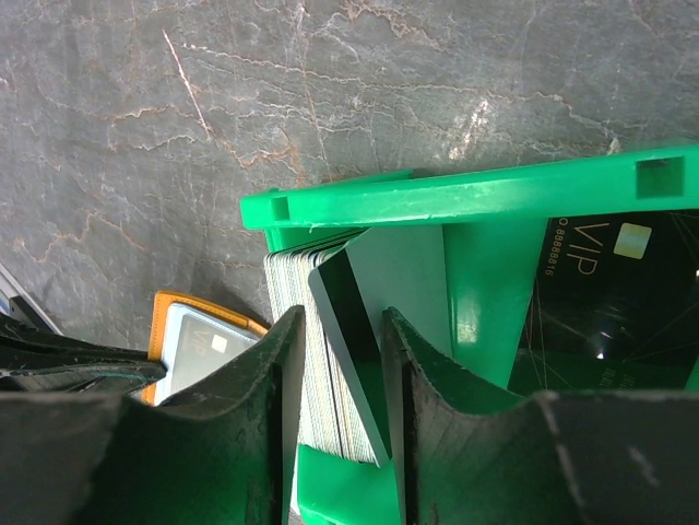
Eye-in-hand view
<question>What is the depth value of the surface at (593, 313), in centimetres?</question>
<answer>15.4</answer>
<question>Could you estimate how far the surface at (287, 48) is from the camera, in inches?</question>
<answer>7.9</answer>
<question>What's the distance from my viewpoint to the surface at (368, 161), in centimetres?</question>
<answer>19.4</answer>
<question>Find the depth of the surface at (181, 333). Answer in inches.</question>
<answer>10.5</answer>
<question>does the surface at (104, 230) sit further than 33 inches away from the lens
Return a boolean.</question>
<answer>false</answer>
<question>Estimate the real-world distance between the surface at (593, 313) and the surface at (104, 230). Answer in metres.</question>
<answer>0.346</answer>
